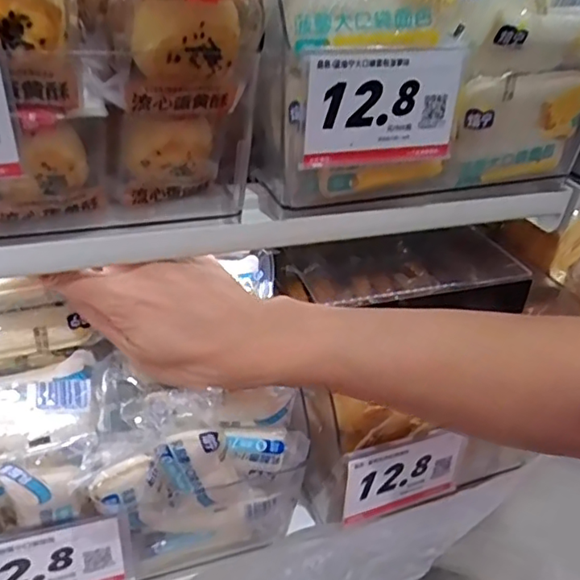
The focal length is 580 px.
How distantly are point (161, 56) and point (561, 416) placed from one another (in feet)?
0.900

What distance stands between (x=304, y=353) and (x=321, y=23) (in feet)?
0.597

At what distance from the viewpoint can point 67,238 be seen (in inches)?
12.61

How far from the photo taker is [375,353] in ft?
1.052

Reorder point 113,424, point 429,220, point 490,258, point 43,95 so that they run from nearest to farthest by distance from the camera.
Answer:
point 43,95 < point 113,424 < point 429,220 < point 490,258

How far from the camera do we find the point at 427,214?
1.312ft

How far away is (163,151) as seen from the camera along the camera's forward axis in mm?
325

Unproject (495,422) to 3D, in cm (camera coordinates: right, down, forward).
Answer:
(11.3, 7.3, 31.9)

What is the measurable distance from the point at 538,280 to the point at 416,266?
146 millimetres

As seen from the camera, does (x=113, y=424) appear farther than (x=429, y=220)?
No

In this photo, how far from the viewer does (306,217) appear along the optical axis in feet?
1.200

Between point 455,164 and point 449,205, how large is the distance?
0.029 meters

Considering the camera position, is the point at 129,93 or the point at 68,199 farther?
the point at 68,199

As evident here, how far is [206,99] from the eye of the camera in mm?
306

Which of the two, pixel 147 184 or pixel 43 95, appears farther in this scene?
pixel 147 184

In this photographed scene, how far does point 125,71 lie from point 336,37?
0.387ft

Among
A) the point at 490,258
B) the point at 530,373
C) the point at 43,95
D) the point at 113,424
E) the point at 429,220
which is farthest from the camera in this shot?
the point at 490,258

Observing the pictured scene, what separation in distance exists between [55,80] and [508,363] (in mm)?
266

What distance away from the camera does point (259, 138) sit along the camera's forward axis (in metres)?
0.371

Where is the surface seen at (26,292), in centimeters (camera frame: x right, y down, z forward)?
(-15.9, 0.1, 35.2)

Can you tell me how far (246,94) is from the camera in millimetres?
319

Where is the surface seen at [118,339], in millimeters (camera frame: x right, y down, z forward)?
(-103, 30, 346)

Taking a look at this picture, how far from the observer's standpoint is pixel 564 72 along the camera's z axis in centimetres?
36.3
